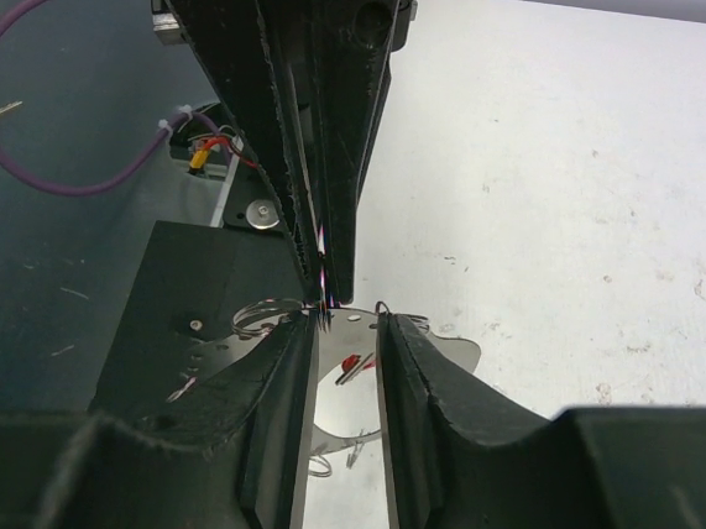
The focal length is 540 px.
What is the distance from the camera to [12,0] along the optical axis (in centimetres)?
57.5

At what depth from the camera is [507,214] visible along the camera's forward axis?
0.46 metres

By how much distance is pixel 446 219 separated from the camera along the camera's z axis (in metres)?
0.46

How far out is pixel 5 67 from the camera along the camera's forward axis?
52.4cm

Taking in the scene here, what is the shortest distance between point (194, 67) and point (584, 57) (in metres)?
0.41

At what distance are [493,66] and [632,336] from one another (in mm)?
309

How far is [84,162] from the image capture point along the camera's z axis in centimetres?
47.1

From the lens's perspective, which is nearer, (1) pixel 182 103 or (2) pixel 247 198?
(2) pixel 247 198

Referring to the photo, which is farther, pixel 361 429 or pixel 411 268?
pixel 411 268

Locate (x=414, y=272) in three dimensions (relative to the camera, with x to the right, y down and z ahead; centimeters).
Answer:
(5.0, 0.6, 43.1)

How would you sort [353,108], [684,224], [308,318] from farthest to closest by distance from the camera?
[684,224], [308,318], [353,108]

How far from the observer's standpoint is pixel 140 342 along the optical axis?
390 mm

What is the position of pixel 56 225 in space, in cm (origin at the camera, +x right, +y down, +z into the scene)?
(-24.3, -3.2, 43.9)

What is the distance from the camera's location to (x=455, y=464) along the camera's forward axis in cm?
7.3

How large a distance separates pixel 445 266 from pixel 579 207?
5.51 inches

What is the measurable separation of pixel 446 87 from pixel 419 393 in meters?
0.49

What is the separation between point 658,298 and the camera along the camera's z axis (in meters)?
0.43
